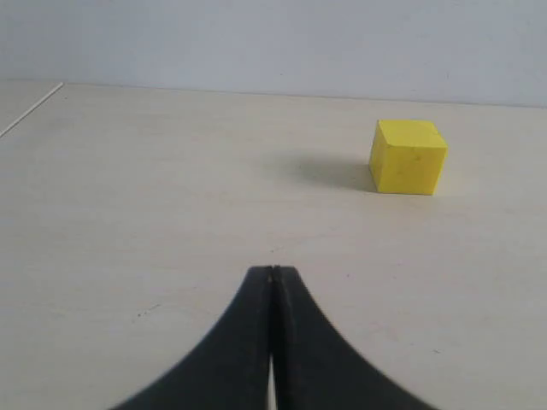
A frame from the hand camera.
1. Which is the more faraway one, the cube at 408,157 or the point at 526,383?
The cube at 408,157
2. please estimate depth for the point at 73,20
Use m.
0.617 m
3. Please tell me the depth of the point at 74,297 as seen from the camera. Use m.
0.332 m
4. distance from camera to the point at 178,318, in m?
0.319 m
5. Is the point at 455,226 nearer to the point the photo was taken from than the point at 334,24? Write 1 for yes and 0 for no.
1
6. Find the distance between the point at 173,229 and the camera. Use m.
0.400 m
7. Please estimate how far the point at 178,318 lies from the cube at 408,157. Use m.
0.267 m
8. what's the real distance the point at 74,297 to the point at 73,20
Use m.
0.455 m
